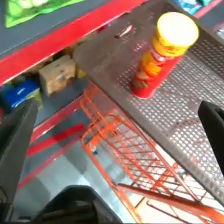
Prompt: Can you tell me whether the point at x=92, y=175 or the point at x=51, y=119 is closer to the camera?
Response: the point at x=51, y=119

Prompt: How far apart, point to point, are the point at x=191, y=22 and the point at x=92, y=156?
Response: 88.5 cm

Prompt: Give an estimate of the distance between the point at x=53, y=176 and the point at x=208, y=78.
Response: 88.6 cm

Prompt: Work out how much farther the point at x=92, y=156 lies from the camera than the point at x=208, y=78 does.
Response: 51.6 cm

